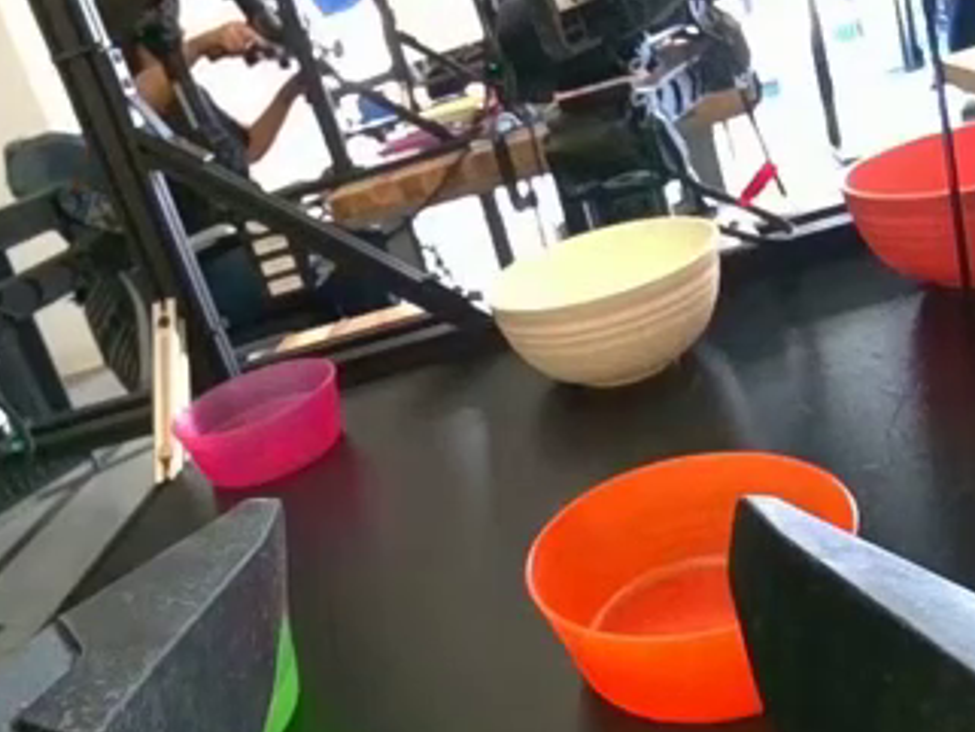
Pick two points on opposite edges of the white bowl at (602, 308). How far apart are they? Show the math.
Physical size ~ 13.2 cm
Opposite edges: (512, 340), (717, 272)
Size in the image = sqrt((717 - 512)**2 + (340 - 272)**2) = 216 px
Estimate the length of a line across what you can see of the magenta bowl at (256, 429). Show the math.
Physical size ~ 10.8 cm
Opposite edges: (191, 452), (336, 398)
Size in the image = sqrt((336 - 191)**2 + (452 - 398)**2) = 155 px
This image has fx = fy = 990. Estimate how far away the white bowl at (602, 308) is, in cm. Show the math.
Distance from the camera = focal length * physical size / size in the image = 990 * 13.2 / 216 = 60.5 cm
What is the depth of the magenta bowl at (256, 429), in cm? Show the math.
Distance from the camera = focal length * physical size / size in the image = 990 * 10.8 / 155 = 69.0 cm
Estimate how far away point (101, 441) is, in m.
0.861
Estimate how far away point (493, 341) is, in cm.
81.9
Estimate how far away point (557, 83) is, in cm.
66.9
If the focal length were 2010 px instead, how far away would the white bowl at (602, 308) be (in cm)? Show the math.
Distance from the camera = focal length * physical size / size in the image = 2010 * 13.2 / 216 = 122.8 cm
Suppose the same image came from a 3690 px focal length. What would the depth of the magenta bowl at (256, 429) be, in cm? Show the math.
Distance from the camera = focal length * physical size / size in the image = 3690 * 10.8 / 155 = 257.1 cm
